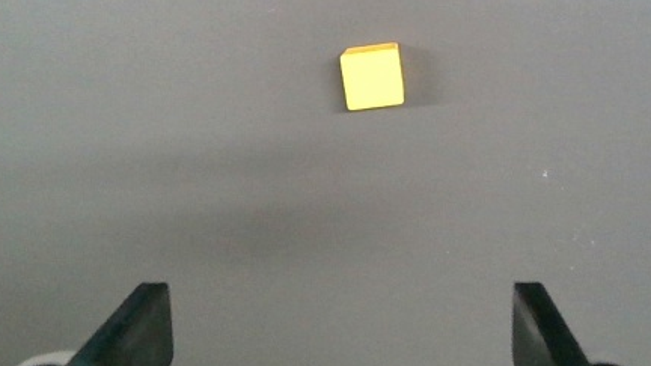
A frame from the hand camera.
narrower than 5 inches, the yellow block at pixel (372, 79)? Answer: Yes.
